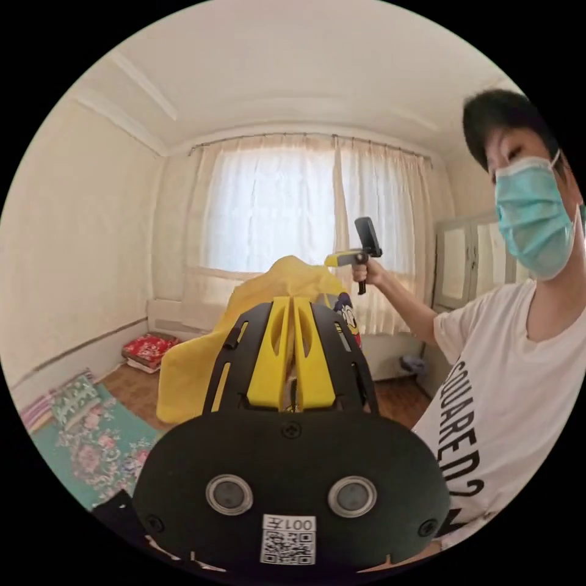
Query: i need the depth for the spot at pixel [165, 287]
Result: Close to 184.2cm.
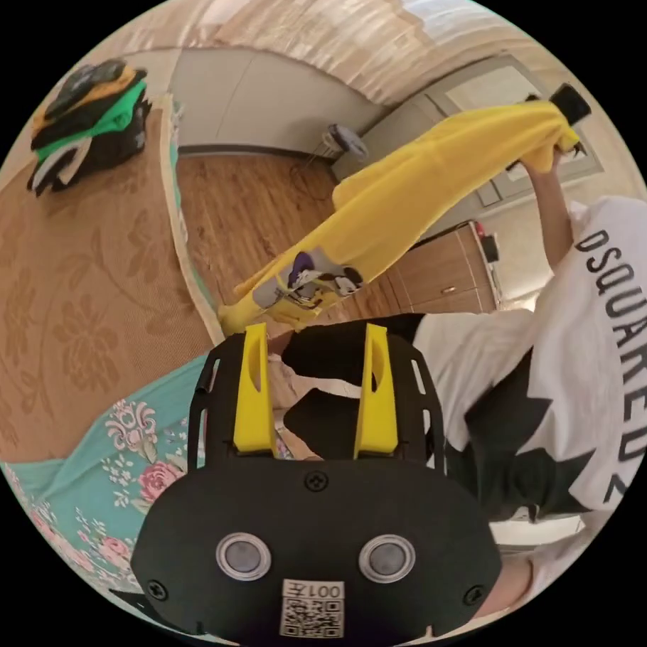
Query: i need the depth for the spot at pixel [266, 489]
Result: Close to 4.3cm.
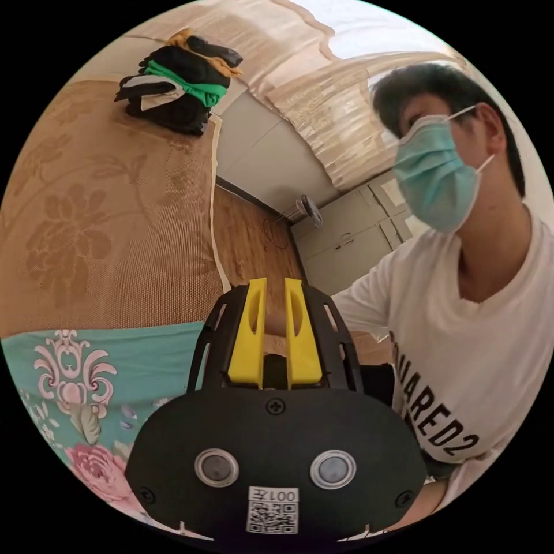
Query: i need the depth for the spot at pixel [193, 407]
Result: Close to 4.3cm.
